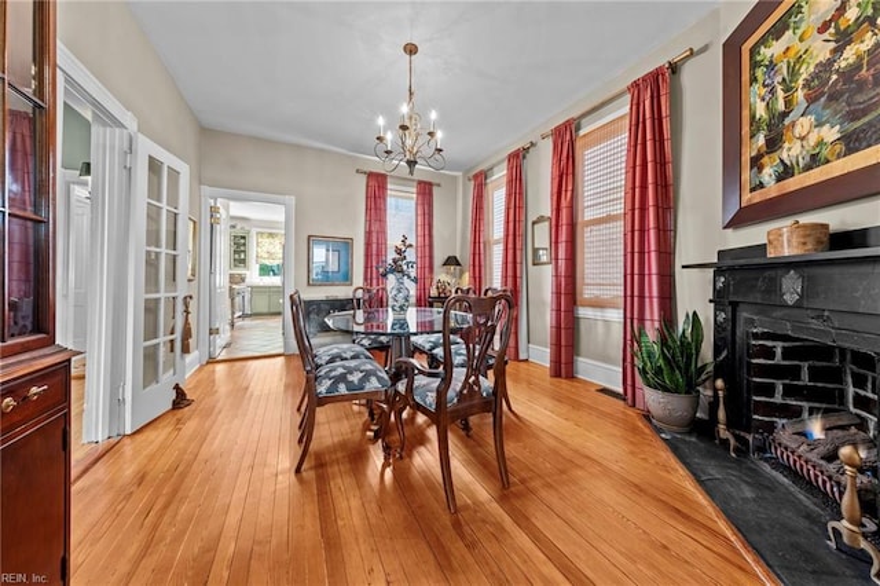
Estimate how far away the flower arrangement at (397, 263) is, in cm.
253.1
